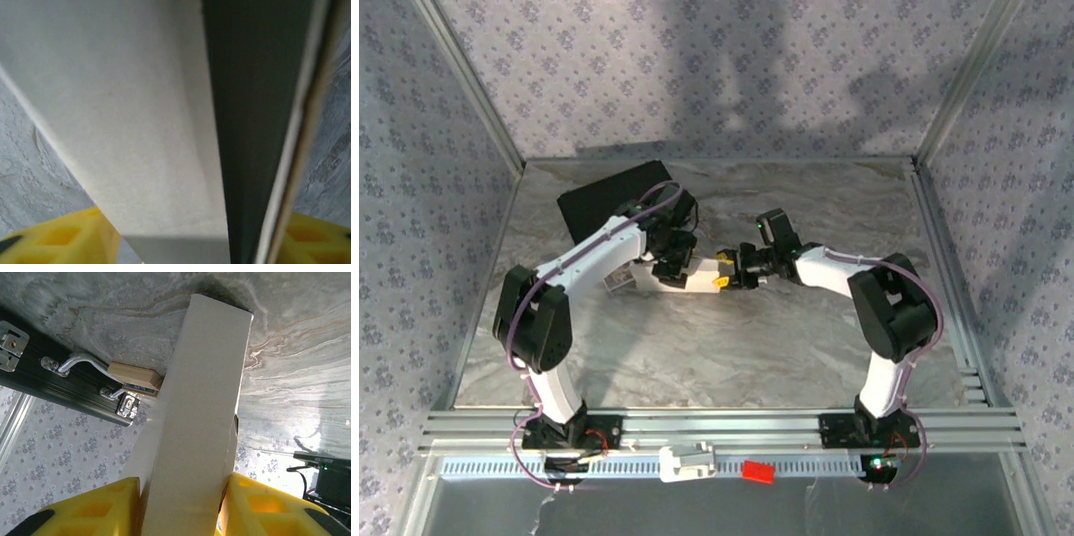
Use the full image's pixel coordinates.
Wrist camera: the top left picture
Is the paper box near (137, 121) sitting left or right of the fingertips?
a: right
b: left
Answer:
b
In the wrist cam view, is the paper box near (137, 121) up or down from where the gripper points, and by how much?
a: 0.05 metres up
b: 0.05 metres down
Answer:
a
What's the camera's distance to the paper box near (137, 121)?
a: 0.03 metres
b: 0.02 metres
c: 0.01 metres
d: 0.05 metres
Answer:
d
